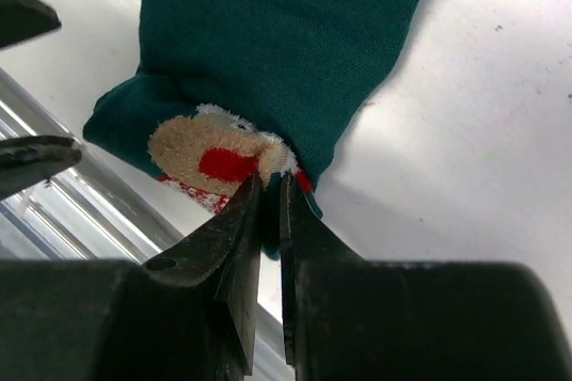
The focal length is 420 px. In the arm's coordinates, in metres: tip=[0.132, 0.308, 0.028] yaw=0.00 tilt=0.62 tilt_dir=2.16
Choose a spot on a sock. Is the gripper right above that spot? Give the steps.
Sock: at (276, 11)
Spot straight below the gripper: (272, 184)
Offset right in the image ≈ 0.001 m
Offset up in the image ≈ 0.059 m
Image right, in the arm's axes = (cos(yaw), sin(yaw)) = (cos(0.00), sin(0.00)) = (1.000, 0.000)
Image up, in the arm's axes = (-sin(yaw), cos(yaw)) = (0.000, 1.000)
Move = offset right × image right + offset up × image up = 0.001 × (1.000, 0.000) + 0.059 × (0.000, 1.000) = (0.001, 0.059) m
New position = tip + move = (0.132, 0.308) + (0.001, 0.059) = (0.133, 0.367) m
Distance to move = √(0.001² + 0.059²) = 0.059 m
Lined up (within 0.02 m)? 0.059 ≥ 0.02, so no
